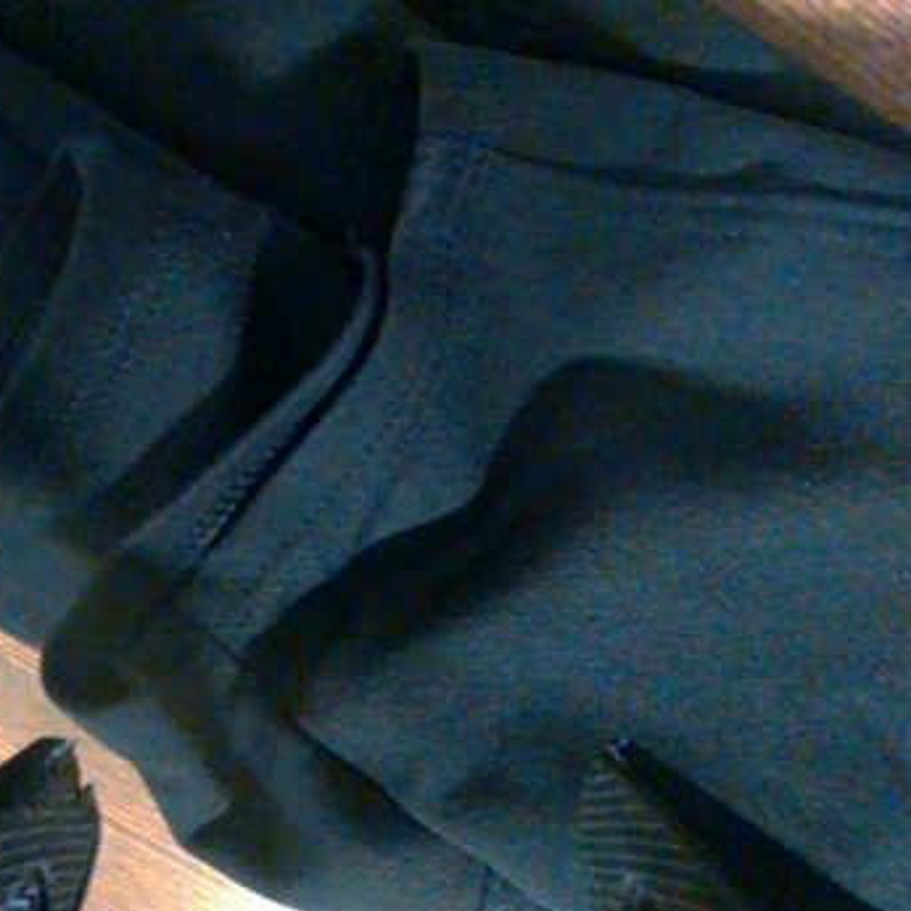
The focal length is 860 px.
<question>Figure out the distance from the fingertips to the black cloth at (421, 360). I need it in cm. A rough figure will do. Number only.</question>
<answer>6</answer>
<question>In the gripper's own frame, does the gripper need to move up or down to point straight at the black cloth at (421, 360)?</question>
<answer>up</answer>
